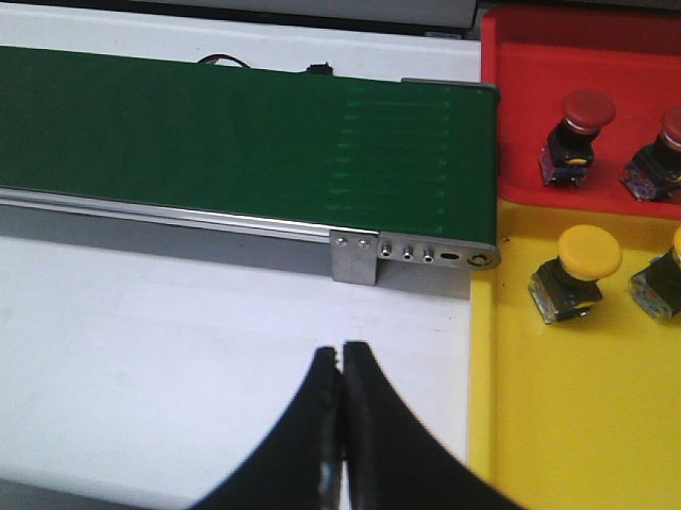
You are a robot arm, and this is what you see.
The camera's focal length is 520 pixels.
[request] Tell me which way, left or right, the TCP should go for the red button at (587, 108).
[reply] right
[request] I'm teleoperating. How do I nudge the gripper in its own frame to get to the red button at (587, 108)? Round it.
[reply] right by 18 cm; up by 3 cm; forward by 30 cm
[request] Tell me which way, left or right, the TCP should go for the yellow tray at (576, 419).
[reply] right
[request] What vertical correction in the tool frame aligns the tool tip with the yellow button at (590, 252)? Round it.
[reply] down by 5 cm
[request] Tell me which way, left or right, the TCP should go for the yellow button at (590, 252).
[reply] right
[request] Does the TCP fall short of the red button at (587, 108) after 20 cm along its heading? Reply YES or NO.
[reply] YES
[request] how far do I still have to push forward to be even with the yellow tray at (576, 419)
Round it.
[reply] 18 cm
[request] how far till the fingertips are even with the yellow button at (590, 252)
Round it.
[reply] 20 cm
